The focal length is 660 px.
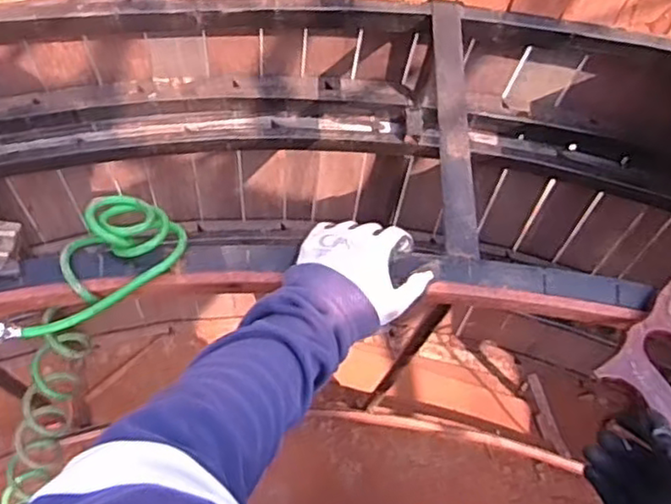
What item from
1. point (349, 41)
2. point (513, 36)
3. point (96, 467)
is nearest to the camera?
point (96, 467)

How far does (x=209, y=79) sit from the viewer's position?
97.7 centimetres

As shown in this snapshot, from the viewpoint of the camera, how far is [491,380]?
146.6 centimetres

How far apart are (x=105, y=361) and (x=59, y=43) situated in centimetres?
75.1

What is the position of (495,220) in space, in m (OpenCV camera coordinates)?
(0.292, -0.062, 1.232)

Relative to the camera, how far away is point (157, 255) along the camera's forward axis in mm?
652

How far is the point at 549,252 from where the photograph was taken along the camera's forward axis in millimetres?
1262

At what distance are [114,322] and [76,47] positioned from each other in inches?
26.96

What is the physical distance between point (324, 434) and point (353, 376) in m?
0.137

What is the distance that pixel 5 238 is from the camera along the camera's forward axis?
629mm

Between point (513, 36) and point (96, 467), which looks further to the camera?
point (513, 36)

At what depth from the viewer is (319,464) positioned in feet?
4.463

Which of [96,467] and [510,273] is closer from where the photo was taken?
[96,467]

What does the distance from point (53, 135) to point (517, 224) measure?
0.800 meters

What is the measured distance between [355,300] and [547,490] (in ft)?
3.154

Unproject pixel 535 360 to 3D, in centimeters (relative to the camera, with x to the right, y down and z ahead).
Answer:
(42.6, 22.4, 148.2)

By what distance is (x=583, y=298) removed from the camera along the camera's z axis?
672 mm

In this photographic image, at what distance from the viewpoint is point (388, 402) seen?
1.428 meters

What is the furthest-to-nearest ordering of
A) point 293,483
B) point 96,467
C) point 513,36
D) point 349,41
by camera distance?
point 293,483 > point 349,41 > point 513,36 > point 96,467

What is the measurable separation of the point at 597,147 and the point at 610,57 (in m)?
0.179

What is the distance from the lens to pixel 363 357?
146.3cm

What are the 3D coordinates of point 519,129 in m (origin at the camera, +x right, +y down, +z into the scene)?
(0.285, -0.194, 1.026)
